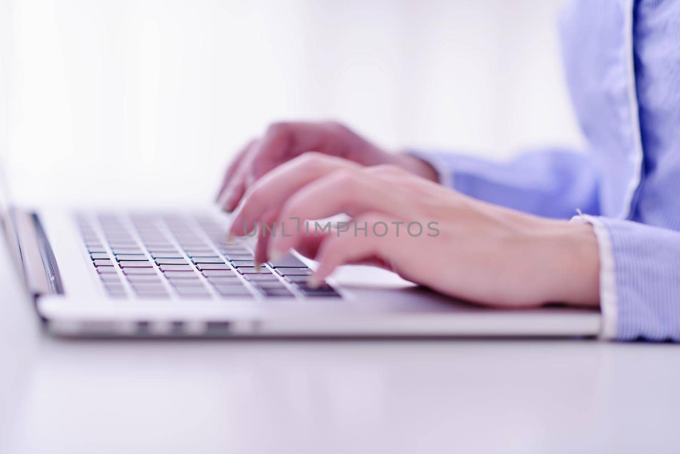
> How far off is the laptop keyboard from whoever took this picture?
489 millimeters.
